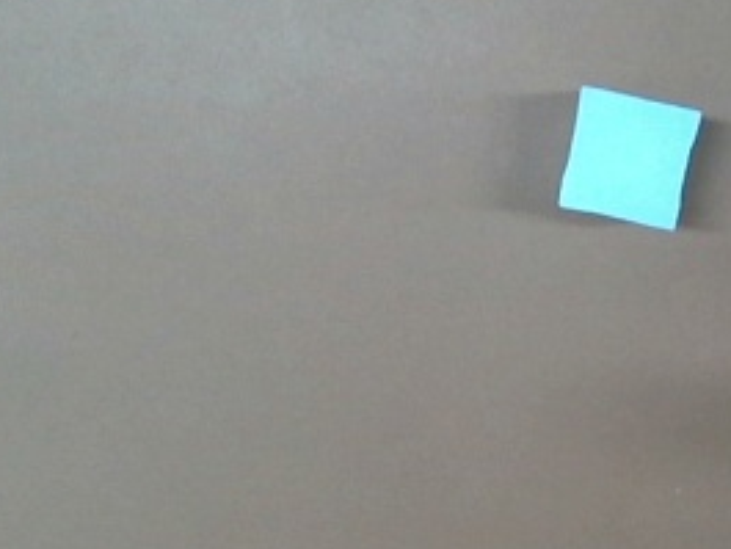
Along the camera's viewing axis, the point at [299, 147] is 60.4cm out.
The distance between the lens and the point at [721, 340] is 57.2cm.
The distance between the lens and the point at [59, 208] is 63.8cm.
